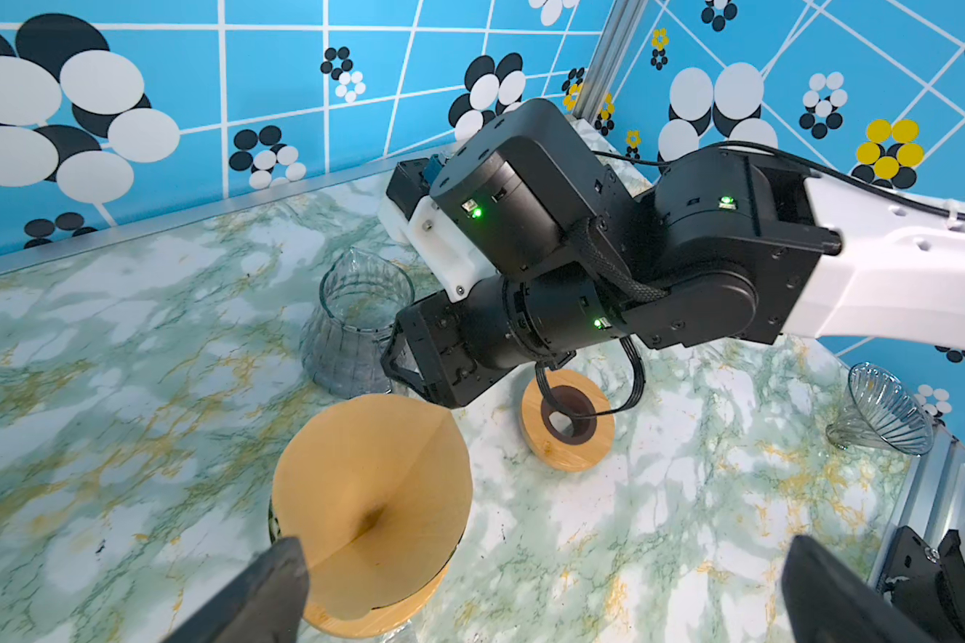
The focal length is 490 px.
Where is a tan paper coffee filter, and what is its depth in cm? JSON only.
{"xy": [374, 480], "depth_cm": 28.6}
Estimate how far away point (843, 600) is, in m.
0.077
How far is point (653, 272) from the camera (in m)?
0.231
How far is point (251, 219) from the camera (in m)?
0.536
